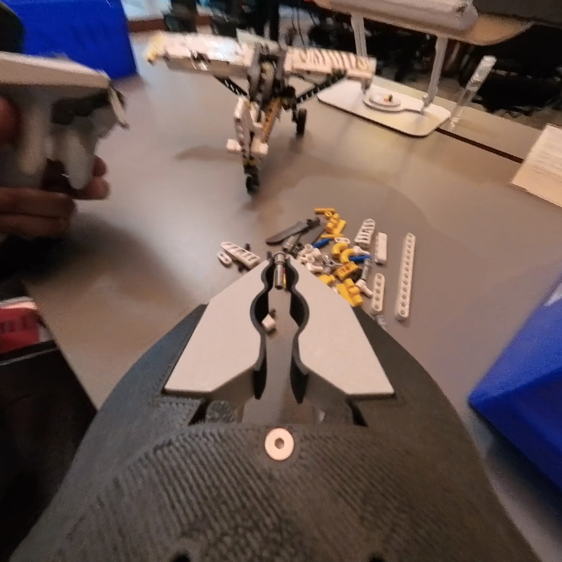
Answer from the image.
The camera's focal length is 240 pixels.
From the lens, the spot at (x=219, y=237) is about 9 inches away.
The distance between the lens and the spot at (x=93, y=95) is 5 inches.
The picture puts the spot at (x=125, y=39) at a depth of 17 inches.
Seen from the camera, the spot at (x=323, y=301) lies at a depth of 4 inches.
